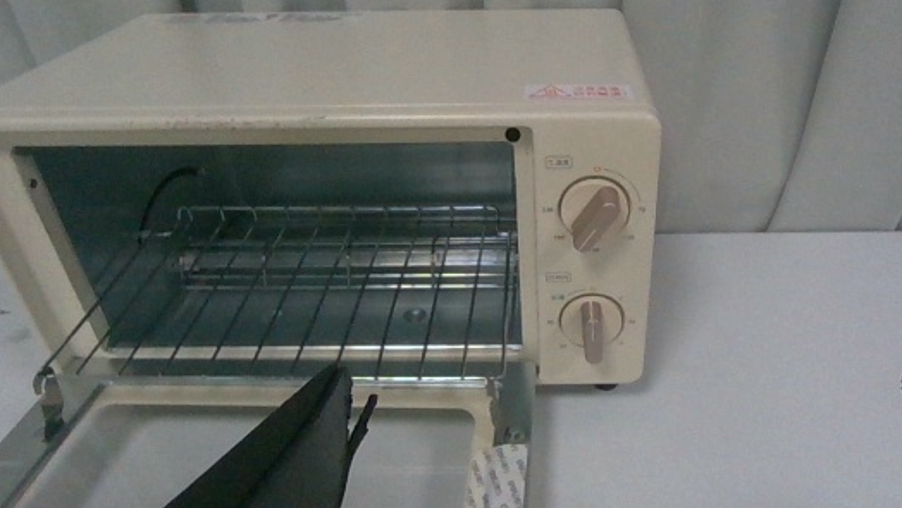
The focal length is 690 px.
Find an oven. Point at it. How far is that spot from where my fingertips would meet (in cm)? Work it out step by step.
Where the fingertips would meet: at (600, 369), depth ≈ 10.0 cm
Oven: at (245, 202), depth ≈ 54.9 cm
Forward = object depth − fingertip depth = 54.9 − 10.0 = 44.9 cm
Right of the fingertips ≈ -25.0 cm
Down from the fingertips ≈ -3.3 cm
Straight-line distance = √(forward² + right² + down²) = √(44.9² + (-25.0)² + (-3.3)²) = 51.5 cm
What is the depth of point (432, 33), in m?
0.451
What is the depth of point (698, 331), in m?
0.510
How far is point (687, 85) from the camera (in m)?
0.536
